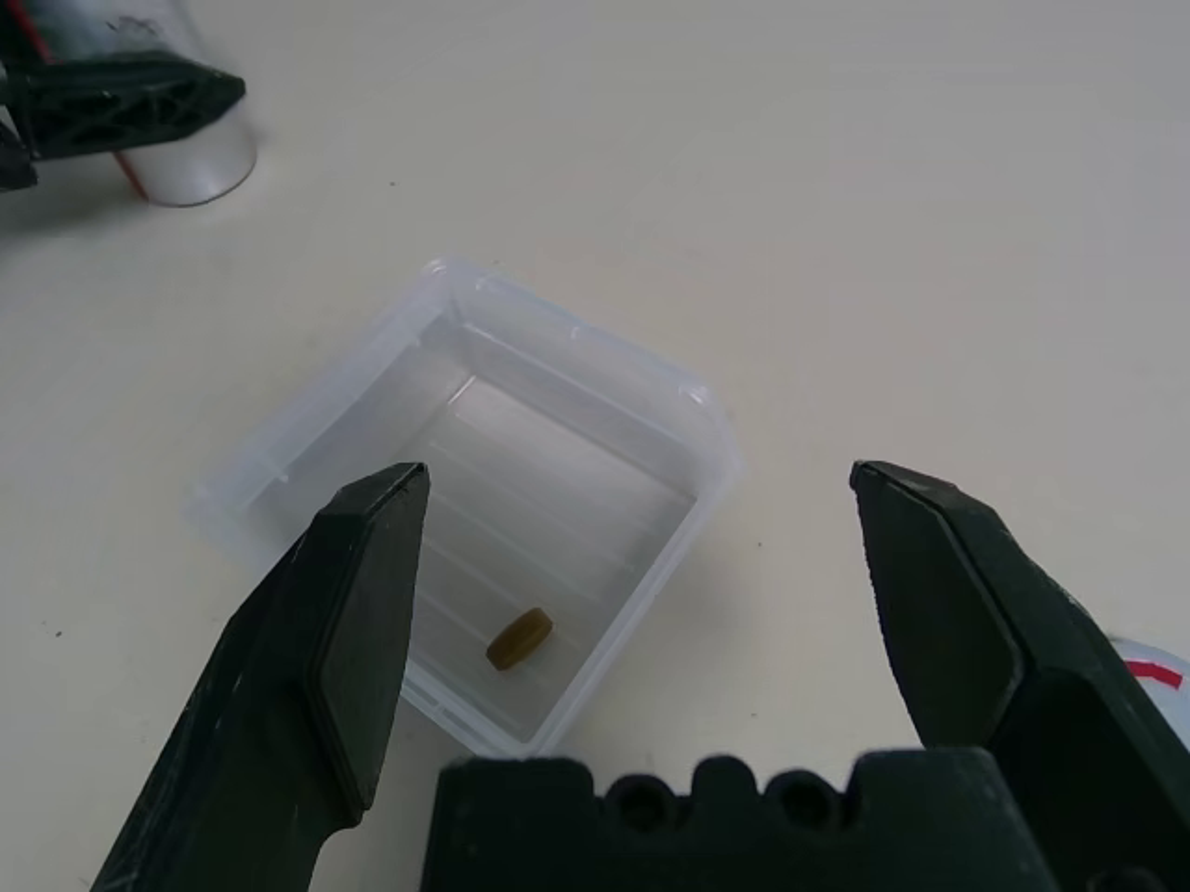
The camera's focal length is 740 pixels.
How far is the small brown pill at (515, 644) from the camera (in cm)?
20.0
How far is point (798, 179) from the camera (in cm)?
30.7
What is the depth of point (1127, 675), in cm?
7.4
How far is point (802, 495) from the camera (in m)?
0.230
